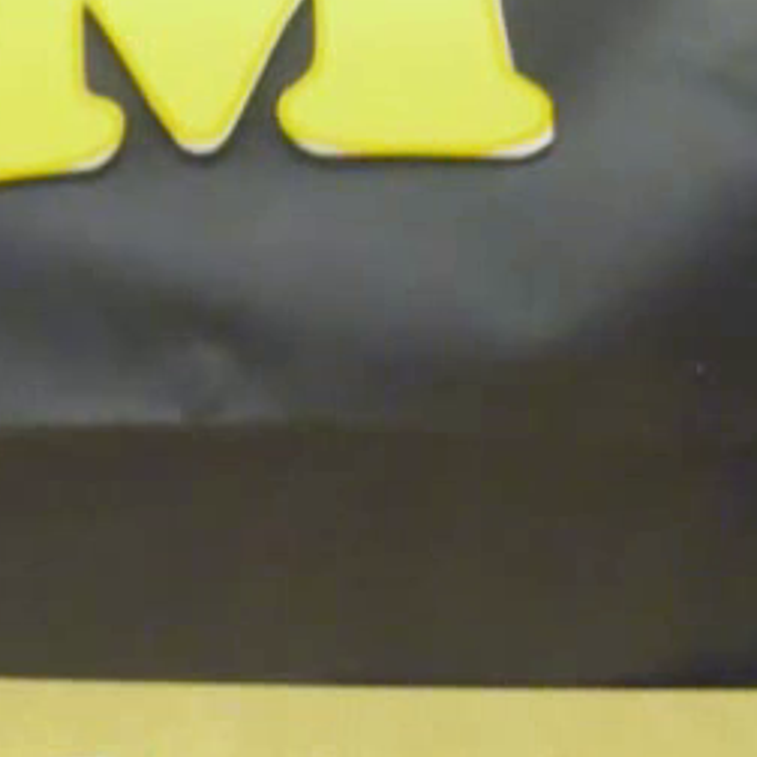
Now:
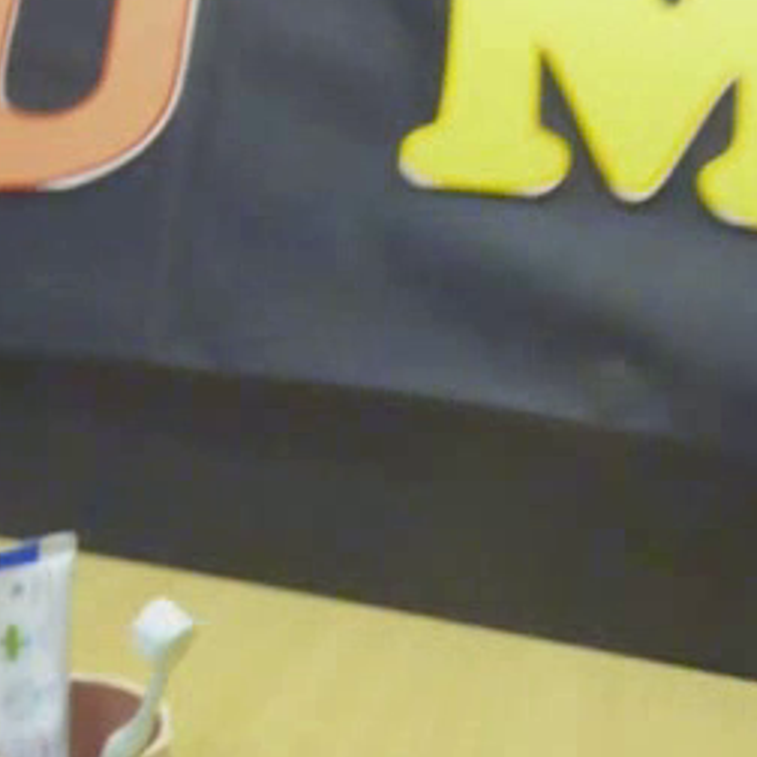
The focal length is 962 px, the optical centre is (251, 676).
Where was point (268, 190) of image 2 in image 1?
out of view
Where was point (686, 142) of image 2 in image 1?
[257, 73]
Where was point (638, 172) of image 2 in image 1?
[204, 118]
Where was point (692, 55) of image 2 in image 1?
out of view
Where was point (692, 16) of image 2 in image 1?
out of view
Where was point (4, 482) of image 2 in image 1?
out of view
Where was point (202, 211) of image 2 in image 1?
out of view
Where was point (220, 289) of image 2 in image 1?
out of view
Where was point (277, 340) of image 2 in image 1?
out of view
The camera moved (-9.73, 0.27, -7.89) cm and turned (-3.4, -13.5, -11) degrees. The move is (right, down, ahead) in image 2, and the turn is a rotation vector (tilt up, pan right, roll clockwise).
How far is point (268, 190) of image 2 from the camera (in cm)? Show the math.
Match in image 1: out of view, so can't triangulate
Depth ≈ 56.9 cm
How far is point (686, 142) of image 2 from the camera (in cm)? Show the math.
Match in image 1: (257, 73)
Lens distortion: too large to triangulate
Depth ≈ 46.0 cm
